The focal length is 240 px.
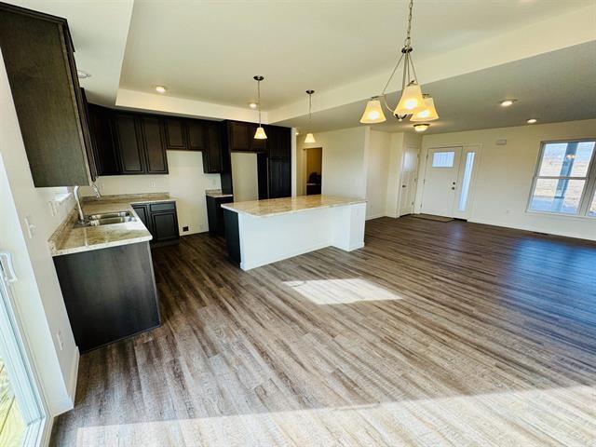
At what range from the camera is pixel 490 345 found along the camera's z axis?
6.78ft

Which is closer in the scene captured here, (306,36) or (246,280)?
(306,36)

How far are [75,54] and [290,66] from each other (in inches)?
81.4

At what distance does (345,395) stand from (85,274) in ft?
7.02

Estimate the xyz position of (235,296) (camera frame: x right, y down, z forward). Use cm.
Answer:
(-73, 85, 283)

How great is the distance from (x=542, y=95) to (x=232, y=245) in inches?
187

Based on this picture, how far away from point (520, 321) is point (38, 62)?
4.39 metres

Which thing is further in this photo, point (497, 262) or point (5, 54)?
point (497, 262)

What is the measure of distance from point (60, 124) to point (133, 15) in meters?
1.09

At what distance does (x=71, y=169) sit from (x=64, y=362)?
130 centimetres

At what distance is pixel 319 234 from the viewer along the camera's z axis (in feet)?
14.6

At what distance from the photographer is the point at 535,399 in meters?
1.60

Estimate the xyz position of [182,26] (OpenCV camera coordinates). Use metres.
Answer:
(-1.03, -1.75, 2.16)

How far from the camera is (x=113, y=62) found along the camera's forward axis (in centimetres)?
227

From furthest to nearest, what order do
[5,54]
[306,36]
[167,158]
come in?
[167,158] → [306,36] → [5,54]

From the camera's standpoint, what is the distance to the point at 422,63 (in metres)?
2.83

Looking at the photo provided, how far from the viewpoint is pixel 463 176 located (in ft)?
21.9

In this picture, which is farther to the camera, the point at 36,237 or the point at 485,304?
the point at 485,304

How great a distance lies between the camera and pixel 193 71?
122 inches

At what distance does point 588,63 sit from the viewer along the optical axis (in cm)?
226

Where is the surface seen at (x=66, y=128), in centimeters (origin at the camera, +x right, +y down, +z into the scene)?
(-159, -66, 167)

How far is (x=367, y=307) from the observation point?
103 inches

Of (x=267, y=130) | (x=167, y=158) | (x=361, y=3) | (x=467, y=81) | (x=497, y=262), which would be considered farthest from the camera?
(x=267, y=130)
